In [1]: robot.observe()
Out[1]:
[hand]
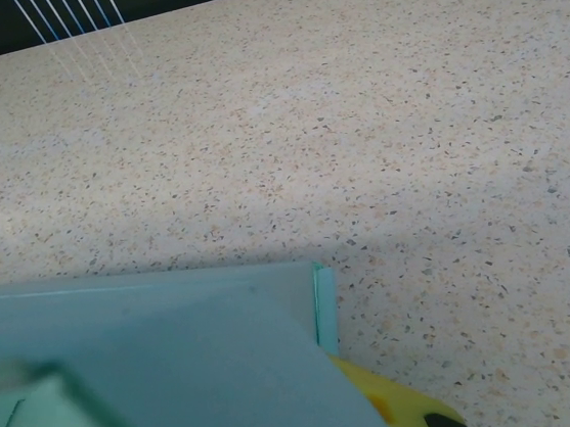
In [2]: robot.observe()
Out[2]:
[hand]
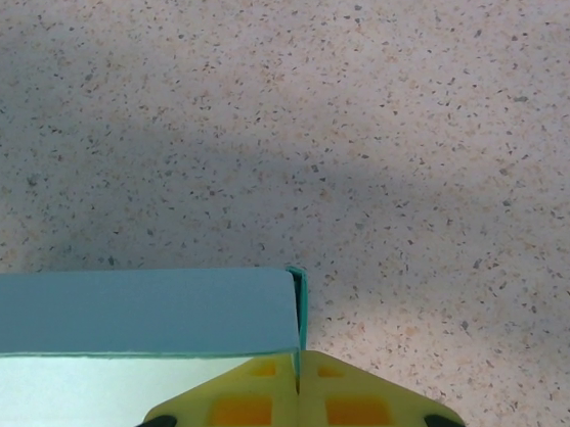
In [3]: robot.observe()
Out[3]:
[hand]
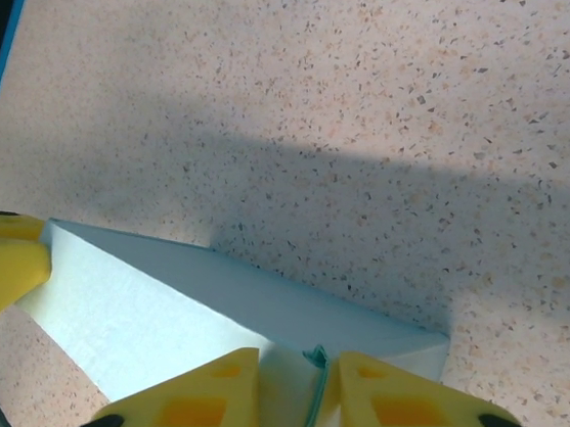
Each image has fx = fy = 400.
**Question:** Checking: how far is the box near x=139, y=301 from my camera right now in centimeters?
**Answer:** 12.8cm.

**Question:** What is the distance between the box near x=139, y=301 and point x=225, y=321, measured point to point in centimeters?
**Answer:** 4.0cm.

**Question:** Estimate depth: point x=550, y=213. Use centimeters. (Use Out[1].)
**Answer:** 18.8cm.

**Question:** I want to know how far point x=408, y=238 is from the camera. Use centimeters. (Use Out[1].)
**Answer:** 19.8cm.

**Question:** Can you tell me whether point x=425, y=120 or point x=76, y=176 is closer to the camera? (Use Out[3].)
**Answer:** Point x=425, y=120.

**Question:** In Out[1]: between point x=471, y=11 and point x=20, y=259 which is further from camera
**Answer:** Point x=471, y=11.

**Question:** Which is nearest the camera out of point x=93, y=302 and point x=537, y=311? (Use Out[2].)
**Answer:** Point x=93, y=302.

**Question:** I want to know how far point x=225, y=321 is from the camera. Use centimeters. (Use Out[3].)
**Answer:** 10.3cm.

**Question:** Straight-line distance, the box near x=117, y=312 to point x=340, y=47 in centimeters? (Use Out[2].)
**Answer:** 20.1cm.

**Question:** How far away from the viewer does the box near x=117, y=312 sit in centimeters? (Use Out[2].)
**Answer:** 9.8cm.

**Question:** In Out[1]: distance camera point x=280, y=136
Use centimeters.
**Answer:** 27.4cm.

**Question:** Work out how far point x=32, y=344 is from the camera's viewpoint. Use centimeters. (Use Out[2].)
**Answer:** 9.1cm.

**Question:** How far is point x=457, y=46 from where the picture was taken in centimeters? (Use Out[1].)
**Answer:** 29.1cm.

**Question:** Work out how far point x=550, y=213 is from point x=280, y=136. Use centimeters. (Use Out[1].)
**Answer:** 16.5cm.

